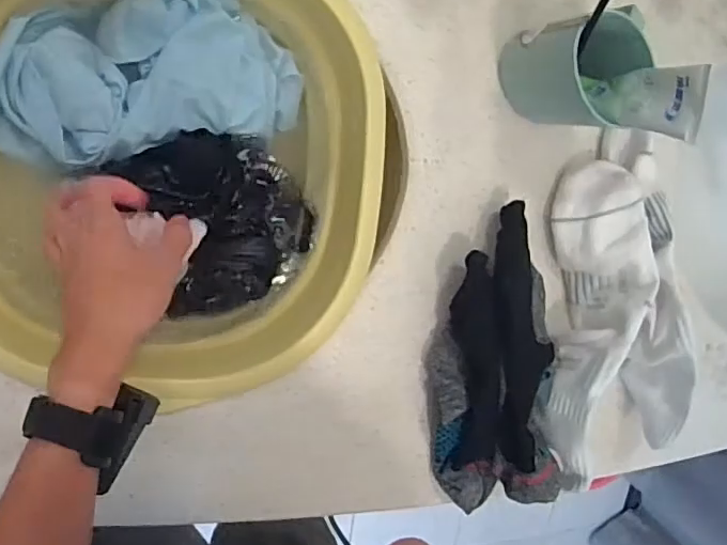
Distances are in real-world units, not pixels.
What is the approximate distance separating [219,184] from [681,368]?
422mm

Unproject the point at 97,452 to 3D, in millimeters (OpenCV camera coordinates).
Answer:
(-147, 103, 338)

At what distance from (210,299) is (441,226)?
19.0cm

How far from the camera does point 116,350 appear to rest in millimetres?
362

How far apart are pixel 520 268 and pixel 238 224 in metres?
0.221

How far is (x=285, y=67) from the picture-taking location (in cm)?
49.0

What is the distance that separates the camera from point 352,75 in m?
0.466

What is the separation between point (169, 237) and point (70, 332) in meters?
0.096

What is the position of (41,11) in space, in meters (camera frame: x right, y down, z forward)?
(-0.227, -0.202, 0.422)

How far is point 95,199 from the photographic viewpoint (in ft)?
1.346

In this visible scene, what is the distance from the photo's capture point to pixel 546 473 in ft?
1.650

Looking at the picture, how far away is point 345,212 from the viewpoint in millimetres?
507

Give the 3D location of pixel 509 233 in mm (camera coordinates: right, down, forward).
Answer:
(114, -30, 498)

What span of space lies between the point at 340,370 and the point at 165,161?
0.208 metres

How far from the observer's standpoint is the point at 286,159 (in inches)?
20.44

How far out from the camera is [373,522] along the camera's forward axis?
153.0 centimetres

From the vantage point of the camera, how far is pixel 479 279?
49.6cm
